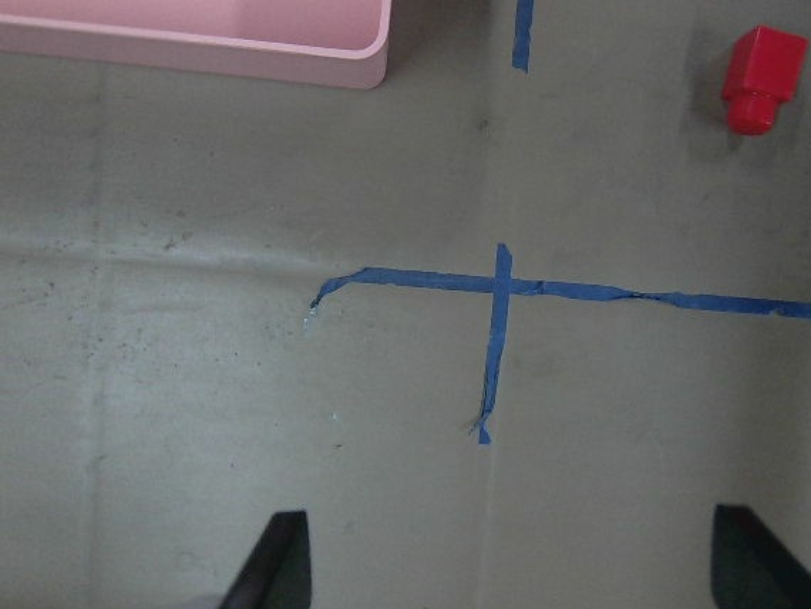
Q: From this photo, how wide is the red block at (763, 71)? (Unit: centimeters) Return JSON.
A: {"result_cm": 4.0}
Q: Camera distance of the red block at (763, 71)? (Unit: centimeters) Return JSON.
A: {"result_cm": 38.2}
